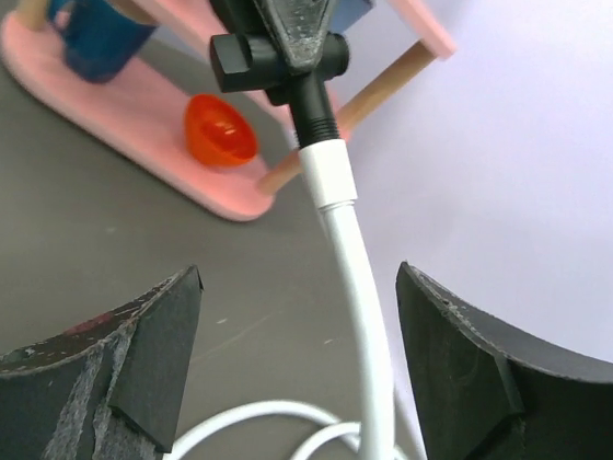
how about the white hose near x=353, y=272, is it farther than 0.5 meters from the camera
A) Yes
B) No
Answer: B
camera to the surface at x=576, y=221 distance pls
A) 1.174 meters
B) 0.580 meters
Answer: B
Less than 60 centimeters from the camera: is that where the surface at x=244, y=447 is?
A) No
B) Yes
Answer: B
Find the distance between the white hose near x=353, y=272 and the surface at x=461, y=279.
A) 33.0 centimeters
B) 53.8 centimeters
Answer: B
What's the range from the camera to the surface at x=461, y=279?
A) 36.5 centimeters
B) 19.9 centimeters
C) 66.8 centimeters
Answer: C
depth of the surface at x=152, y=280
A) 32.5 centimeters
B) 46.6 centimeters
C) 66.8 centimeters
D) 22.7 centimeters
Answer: B
